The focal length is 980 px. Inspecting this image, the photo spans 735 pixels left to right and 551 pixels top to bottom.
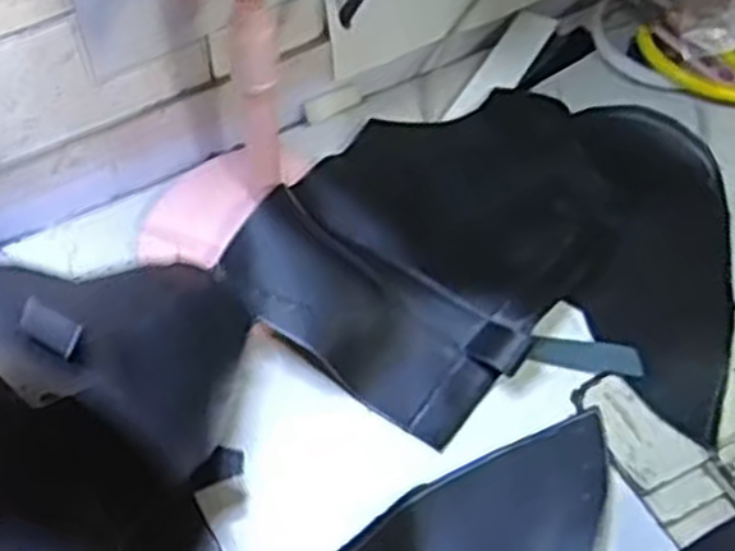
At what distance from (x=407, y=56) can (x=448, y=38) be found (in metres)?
0.029

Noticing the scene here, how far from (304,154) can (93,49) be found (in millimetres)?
141

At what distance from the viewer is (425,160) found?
0.597 metres

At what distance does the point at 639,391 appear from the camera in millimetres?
524

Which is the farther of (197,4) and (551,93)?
(551,93)

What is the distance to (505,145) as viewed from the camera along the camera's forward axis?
61.0 cm

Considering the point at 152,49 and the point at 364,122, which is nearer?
the point at 152,49

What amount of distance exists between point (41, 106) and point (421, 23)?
0.251 meters

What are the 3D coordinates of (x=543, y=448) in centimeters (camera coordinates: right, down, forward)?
(8.7, 8.6, 50.1)

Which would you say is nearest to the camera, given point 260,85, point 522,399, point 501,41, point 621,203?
point 260,85

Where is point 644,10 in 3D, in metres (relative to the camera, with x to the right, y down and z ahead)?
(0.181, -0.174, 0.674)

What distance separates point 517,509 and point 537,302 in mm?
121

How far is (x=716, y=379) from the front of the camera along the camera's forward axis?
0.531m

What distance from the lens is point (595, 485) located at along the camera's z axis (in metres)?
0.492

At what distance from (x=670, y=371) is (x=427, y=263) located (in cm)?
13.7

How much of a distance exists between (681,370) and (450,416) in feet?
0.408

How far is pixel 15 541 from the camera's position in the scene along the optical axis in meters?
0.428

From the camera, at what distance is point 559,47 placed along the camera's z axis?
0.667 meters

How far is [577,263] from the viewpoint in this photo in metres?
0.568

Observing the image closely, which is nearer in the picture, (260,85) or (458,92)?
(260,85)

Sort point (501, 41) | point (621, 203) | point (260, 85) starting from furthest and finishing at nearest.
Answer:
point (501, 41) → point (621, 203) → point (260, 85)

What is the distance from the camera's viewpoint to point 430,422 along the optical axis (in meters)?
0.507

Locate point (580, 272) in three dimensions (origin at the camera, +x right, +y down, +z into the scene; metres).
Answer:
(0.118, -0.001, 0.564)
